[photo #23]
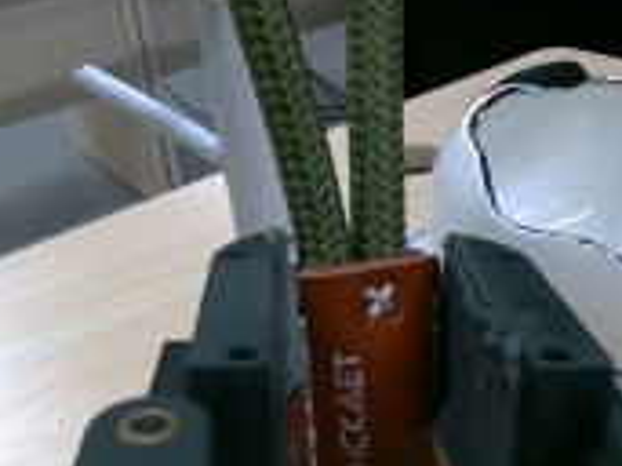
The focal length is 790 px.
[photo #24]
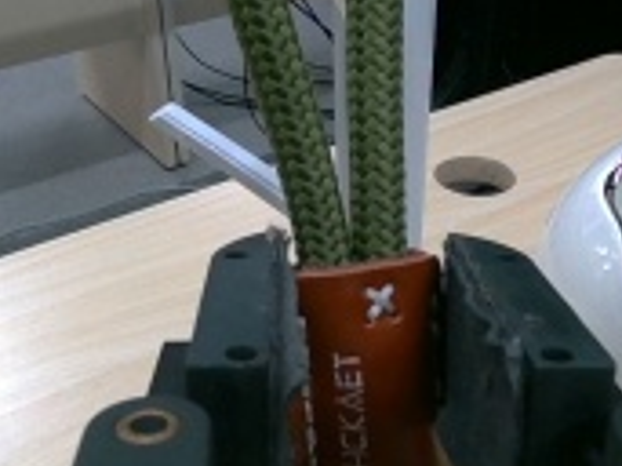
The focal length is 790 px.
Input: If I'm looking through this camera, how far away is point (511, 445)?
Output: Roughly 77 millimetres
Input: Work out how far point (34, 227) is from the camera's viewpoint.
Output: Roughly 1707 millimetres
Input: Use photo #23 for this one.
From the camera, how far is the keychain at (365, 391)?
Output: Roughly 95 millimetres
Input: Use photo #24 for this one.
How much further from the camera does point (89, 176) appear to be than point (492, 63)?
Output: Roughly 482 millimetres
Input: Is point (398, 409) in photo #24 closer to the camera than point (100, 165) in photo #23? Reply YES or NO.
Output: YES
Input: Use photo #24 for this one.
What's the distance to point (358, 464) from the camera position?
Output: Roughly 97 millimetres
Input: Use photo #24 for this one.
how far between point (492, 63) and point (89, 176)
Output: Roughly 990 millimetres
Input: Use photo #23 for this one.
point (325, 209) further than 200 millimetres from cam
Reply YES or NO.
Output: NO
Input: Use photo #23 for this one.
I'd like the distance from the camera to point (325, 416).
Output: Roughly 95 millimetres
